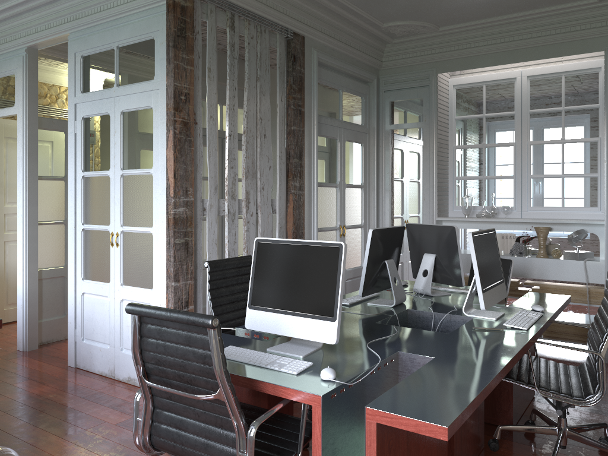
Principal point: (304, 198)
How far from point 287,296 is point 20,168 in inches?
143

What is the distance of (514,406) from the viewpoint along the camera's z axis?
3.21 metres

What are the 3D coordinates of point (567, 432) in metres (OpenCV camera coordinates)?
(1.40, 1.25, 2.80)

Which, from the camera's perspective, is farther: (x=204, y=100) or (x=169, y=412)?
(x=204, y=100)

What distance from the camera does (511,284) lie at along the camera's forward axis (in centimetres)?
491

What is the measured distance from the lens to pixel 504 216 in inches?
207

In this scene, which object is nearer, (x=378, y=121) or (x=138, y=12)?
(x=138, y=12)

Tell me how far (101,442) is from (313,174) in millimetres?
2573

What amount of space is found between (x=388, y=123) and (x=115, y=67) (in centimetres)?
283

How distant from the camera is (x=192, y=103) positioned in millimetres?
3416

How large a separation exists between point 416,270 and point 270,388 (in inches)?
85.4

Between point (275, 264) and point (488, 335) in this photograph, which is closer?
point (275, 264)

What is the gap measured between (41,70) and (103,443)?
4744 mm

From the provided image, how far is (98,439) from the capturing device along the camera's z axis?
10.0 feet

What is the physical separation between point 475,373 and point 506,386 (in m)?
1.42

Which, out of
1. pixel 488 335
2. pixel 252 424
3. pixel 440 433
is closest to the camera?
pixel 440 433

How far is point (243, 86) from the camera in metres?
6.05

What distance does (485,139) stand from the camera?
5388 mm

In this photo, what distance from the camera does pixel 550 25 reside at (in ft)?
15.2

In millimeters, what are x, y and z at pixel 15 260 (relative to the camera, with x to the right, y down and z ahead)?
(-3266, 700, 5956)

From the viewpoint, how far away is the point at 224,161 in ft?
19.4

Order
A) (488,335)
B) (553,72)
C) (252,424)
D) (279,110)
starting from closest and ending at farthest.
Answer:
(252,424) → (488,335) → (279,110) → (553,72)

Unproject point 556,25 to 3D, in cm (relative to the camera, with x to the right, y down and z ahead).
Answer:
(221, -152, 460)
